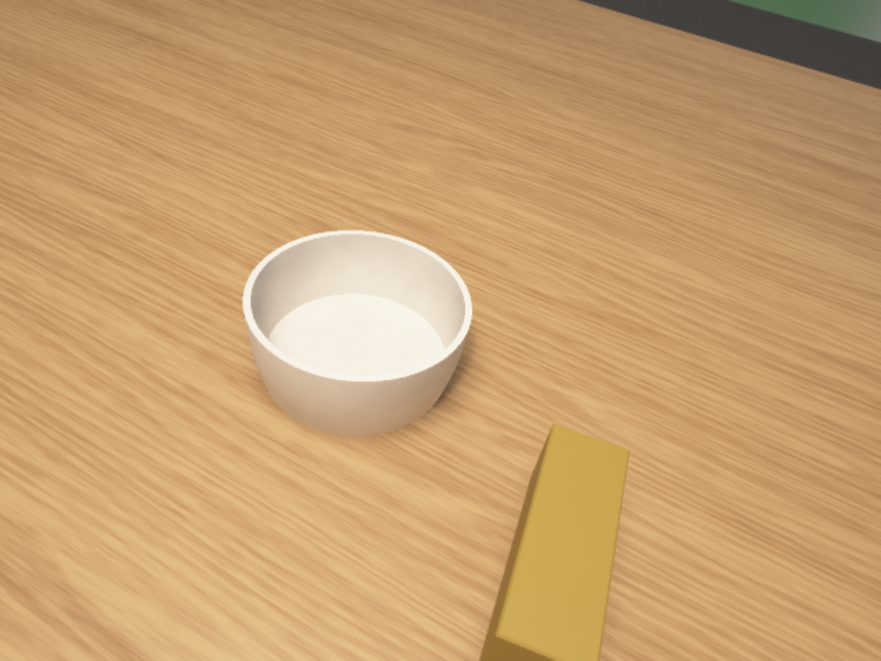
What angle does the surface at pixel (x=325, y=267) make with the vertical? 6 degrees
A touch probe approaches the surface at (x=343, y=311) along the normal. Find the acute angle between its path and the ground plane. 90 degrees
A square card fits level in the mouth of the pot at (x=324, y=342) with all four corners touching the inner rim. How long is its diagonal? 9.5 centimeters
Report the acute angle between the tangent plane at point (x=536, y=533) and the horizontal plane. 0 degrees
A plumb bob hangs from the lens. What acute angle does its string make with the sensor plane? 43 degrees
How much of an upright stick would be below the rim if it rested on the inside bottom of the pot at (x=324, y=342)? 3.6 centimeters
